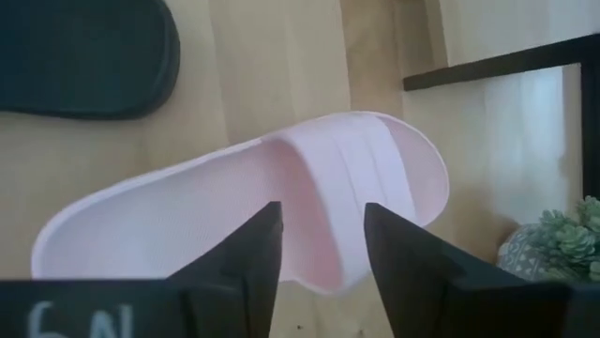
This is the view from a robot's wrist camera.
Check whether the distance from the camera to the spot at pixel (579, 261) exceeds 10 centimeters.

yes

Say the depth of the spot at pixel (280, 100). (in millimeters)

approximately 217 millimeters

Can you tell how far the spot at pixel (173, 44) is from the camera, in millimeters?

approximately 158 millimeters

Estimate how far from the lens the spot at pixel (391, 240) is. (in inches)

approximately 3.2 inches

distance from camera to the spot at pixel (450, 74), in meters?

approximately 0.208 meters

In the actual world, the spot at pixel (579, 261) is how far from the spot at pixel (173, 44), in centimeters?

approximately 29.7 centimeters

